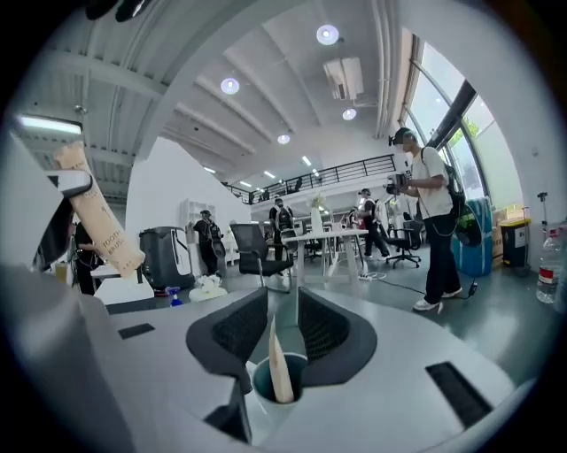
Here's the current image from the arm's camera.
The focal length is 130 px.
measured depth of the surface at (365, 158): 518 centimeters.
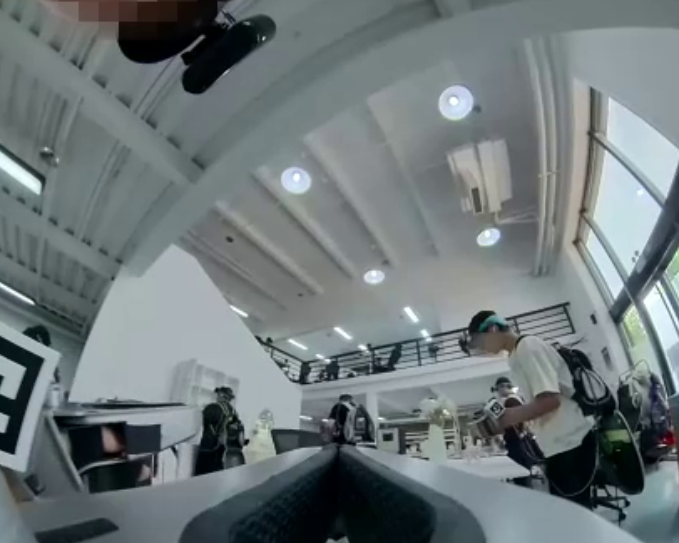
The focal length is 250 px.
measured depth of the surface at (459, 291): 660 centimeters.
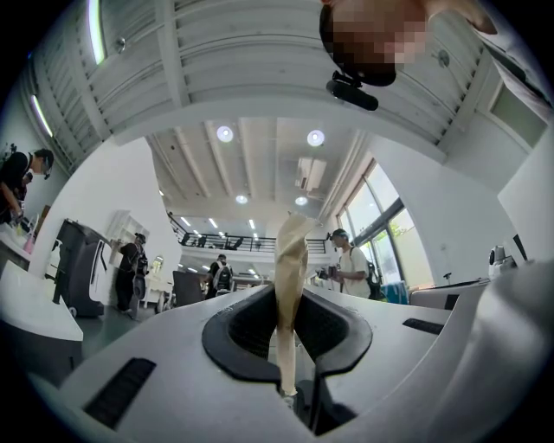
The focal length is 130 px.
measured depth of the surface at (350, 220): 514 centimeters.
